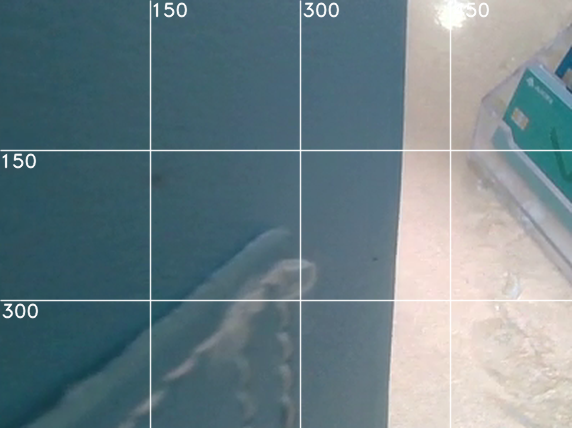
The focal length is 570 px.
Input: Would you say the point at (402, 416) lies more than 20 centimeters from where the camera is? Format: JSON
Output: {"answer": true}
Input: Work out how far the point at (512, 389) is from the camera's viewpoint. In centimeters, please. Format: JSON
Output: {"answer_cm": 27.7}
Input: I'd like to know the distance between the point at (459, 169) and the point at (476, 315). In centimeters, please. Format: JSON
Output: {"answer_cm": 8.5}
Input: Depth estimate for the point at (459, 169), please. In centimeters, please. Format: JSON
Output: {"answer_cm": 32.9}
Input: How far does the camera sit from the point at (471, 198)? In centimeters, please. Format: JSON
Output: {"answer_cm": 32.0}
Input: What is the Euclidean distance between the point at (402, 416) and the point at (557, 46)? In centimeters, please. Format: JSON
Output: {"answer_cm": 20.4}
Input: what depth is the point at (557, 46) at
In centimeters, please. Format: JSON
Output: {"answer_cm": 27.5}
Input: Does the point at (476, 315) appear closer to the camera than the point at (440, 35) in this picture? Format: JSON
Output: {"answer": true}
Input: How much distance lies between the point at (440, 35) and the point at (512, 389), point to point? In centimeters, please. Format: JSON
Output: {"answer_cm": 22.5}
